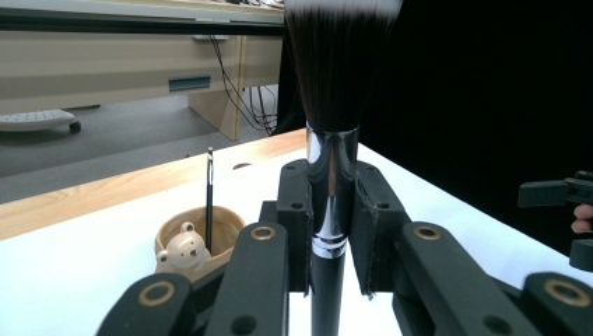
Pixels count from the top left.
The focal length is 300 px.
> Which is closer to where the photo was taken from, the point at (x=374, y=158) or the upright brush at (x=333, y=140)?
the upright brush at (x=333, y=140)
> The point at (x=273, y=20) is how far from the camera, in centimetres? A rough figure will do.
155 cm
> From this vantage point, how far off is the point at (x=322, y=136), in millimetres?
82 mm
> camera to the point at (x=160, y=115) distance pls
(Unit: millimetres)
1995 mm
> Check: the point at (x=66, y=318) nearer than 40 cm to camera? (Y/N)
Y
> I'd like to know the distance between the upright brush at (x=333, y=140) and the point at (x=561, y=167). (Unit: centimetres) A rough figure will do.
109 cm
